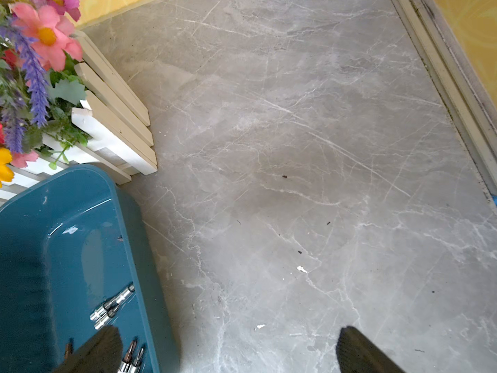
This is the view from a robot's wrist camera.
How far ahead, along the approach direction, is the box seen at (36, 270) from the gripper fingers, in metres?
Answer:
Approx. 0.159 m.
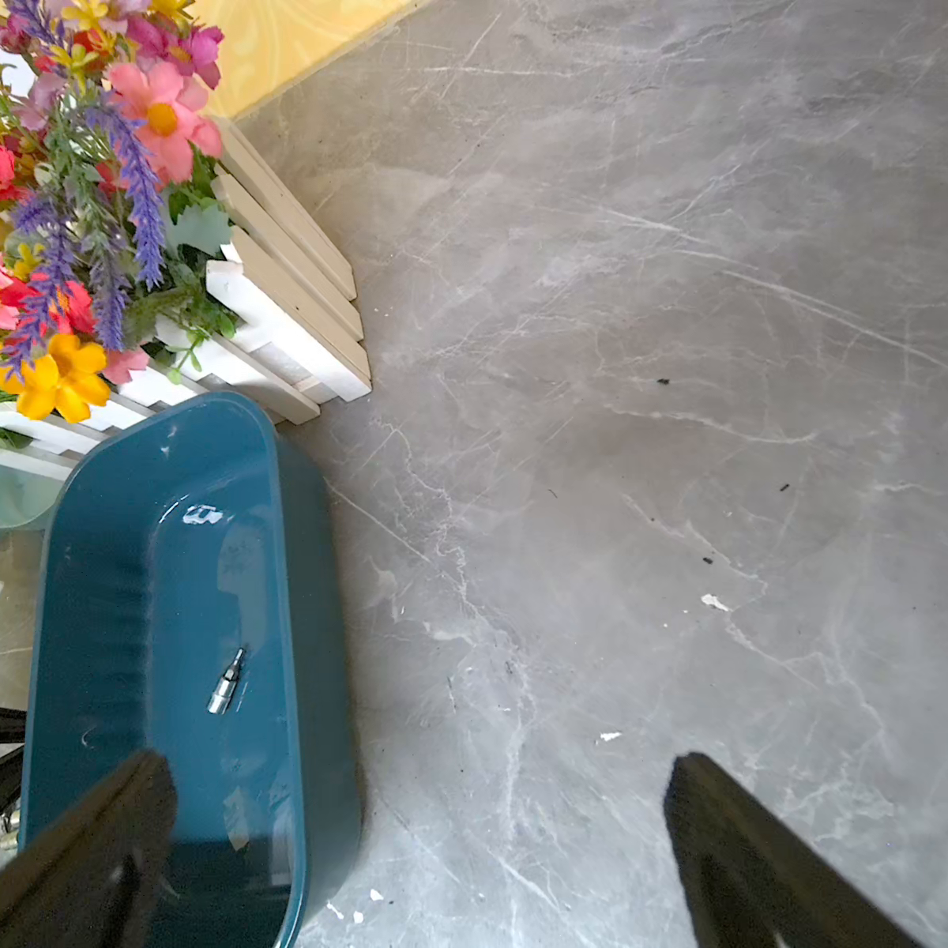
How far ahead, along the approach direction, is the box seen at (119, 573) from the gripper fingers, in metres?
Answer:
Approx. 0.213 m.
